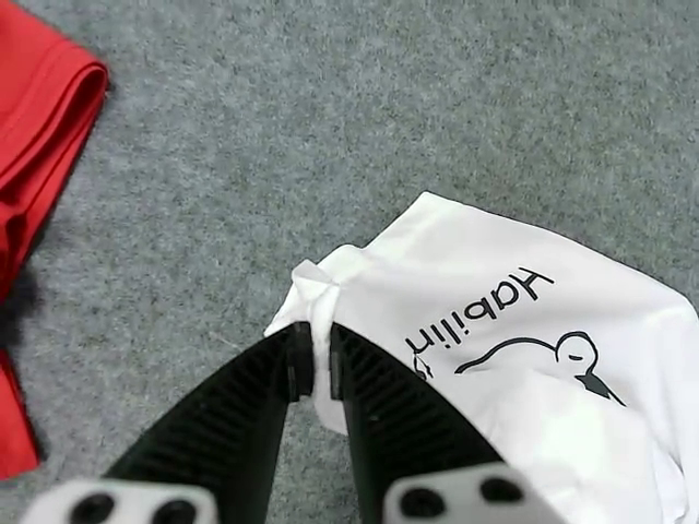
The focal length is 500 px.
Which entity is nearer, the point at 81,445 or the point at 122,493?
the point at 122,493

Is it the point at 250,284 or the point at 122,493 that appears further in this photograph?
the point at 250,284

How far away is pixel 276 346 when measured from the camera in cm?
12.1

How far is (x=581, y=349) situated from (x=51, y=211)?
0.813 ft

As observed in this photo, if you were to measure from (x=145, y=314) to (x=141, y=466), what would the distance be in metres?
0.165

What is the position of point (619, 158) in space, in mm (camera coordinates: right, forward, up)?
(157, 276, 53)

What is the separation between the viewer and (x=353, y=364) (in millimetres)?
113

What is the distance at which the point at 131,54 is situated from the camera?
234 mm

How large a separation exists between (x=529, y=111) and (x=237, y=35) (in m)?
0.156

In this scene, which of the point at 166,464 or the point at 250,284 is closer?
the point at 166,464

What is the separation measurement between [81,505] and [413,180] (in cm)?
21.5

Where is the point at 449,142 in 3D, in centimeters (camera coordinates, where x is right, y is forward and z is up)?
(6.0, 26.0, 5.9)

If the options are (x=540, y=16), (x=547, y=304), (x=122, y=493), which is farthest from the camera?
(x=540, y=16)

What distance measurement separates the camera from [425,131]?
0.258 m

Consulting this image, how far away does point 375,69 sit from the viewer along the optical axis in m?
0.254

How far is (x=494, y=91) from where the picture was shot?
0.868 ft

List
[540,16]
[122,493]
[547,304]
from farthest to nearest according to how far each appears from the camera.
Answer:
[540,16]
[547,304]
[122,493]

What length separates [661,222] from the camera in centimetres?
27.9

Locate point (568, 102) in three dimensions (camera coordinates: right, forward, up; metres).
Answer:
(0.127, 0.271, 0.083)

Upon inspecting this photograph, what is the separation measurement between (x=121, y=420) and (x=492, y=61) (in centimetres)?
25.7

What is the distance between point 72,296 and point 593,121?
28.1 cm

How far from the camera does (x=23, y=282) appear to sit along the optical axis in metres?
0.225

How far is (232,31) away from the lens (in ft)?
0.795
